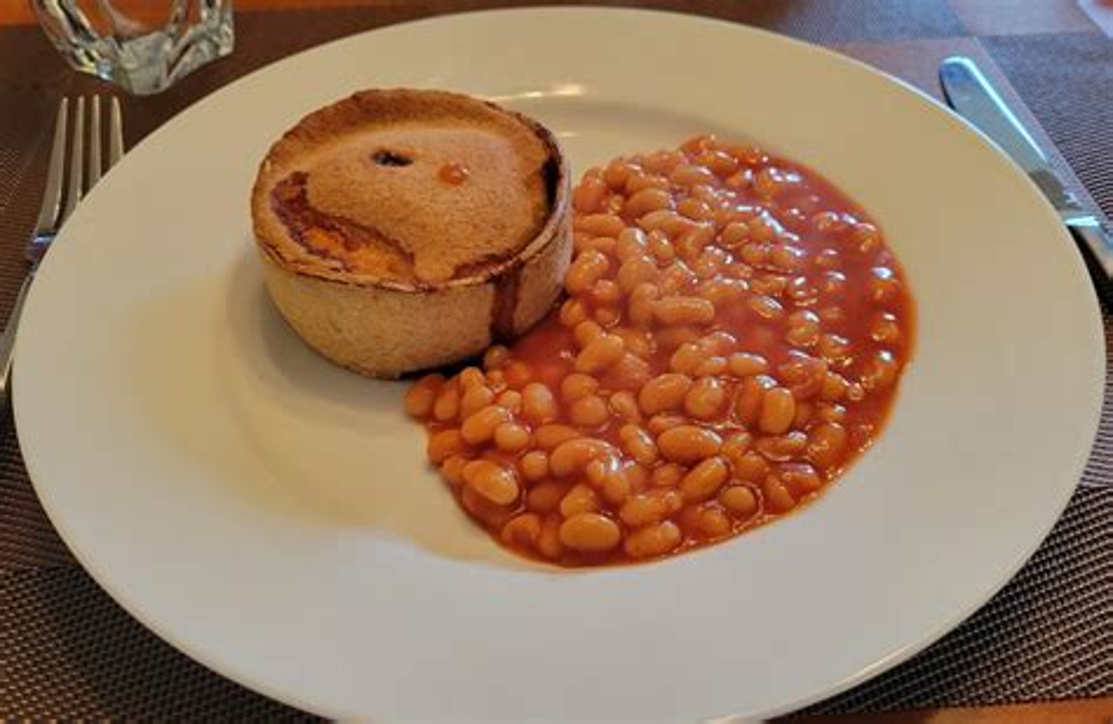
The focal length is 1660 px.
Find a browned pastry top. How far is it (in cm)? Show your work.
Position in the image: (402, 189)
Edges: (252, 203), (548, 172)
Span in the image = √((548 − 252)² + (203 − 172)²) = 298 px
True span ≈ 8.3 cm
Distance from the camera = focal length × true span / span in the image = 1660 × 8.3 / 298 = 46.2 cm
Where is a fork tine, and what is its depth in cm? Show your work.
Position in the image: (55, 172)
Edges: (45, 229), (66, 99)
Span in the image = √((66 − 45)² + (229 − 99)²) = 132 px
True span ≈ 4.0 cm
Distance from the camera = focal length × true span / span in the image = 1660 × 4.0 / 132 = 50.3 cm
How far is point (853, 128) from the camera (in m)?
0.51
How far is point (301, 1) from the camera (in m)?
0.61
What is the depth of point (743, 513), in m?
0.41
